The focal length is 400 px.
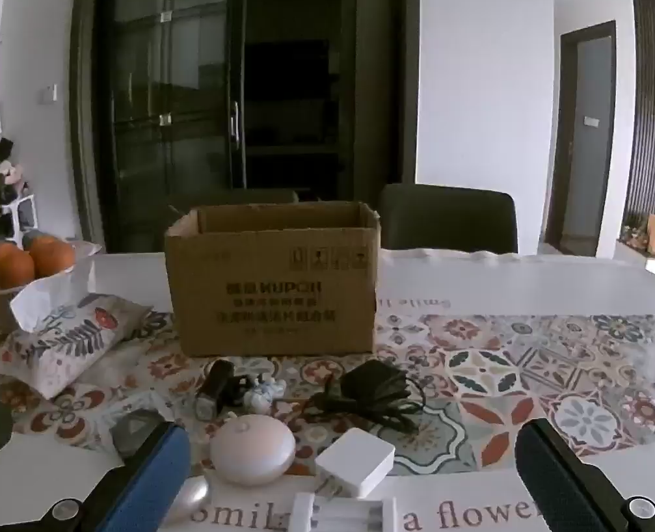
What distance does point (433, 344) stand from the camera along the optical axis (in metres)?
0.477

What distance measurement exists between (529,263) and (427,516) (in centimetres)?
65.3

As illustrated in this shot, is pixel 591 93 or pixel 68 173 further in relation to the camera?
pixel 591 93

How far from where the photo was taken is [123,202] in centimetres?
178.1

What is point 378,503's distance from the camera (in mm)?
251

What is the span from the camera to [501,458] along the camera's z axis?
0.292 m

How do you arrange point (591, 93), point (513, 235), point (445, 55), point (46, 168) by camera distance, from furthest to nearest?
point (591, 93) → point (46, 168) → point (445, 55) → point (513, 235)

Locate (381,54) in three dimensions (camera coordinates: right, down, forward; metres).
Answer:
(0.228, -0.969, 1.634)

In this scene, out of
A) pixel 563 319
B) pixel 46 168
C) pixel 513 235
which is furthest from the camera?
pixel 46 168

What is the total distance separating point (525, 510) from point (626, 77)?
3112 mm

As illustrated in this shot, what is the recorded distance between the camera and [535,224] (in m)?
1.620

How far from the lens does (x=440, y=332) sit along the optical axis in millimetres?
504

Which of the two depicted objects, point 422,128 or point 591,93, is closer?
point 422,128

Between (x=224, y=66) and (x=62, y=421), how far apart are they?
5.271ft

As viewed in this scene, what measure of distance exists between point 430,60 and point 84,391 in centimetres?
155.6

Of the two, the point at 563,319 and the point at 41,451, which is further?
the point at 563,319

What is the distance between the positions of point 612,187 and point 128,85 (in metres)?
3.164

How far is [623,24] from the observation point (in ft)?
6.301

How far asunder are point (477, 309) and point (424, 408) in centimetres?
25.4

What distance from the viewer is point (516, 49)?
4.464ft

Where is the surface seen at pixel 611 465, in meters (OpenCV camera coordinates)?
(0.255, 0.174, 0.260)

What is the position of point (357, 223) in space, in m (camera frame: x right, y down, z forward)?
(0.040, -0.057, 0.537)

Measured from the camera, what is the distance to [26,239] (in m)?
1.585
